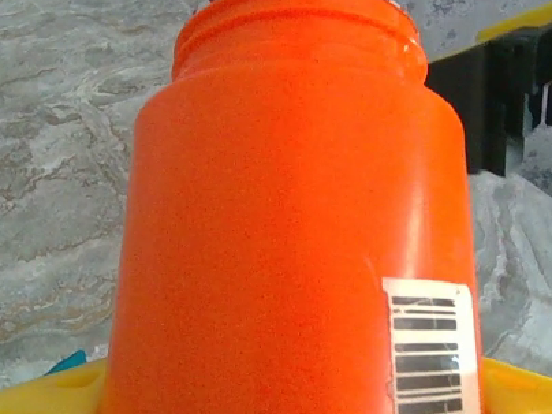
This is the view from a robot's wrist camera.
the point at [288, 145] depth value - 6cm
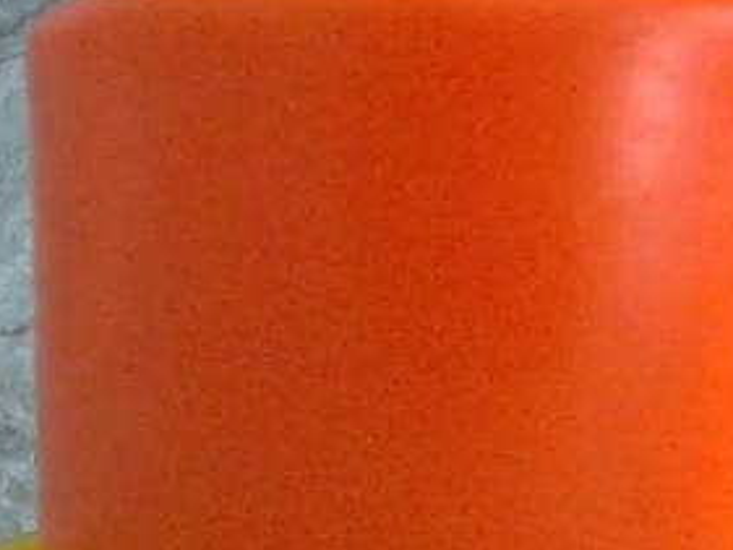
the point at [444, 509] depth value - 5cm
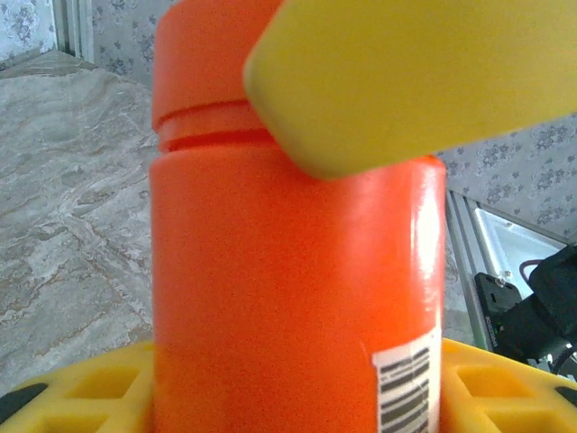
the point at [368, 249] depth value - 5cm
